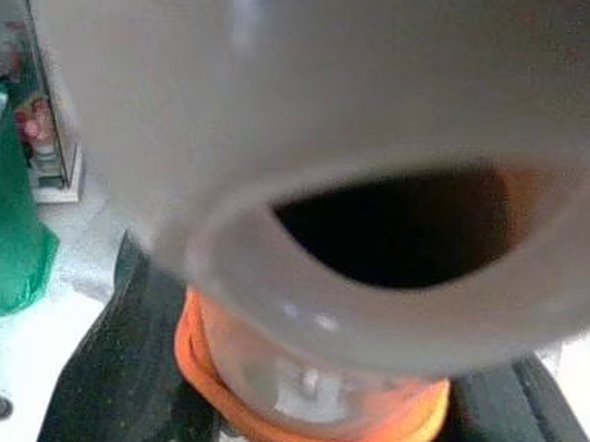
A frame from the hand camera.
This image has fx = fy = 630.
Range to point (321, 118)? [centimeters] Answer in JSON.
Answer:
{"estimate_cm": 4.7}
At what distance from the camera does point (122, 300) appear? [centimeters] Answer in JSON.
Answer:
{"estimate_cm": 7.0}
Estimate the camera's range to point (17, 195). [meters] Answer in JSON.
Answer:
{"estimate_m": 0.886}
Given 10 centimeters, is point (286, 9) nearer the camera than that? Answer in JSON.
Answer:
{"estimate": true}
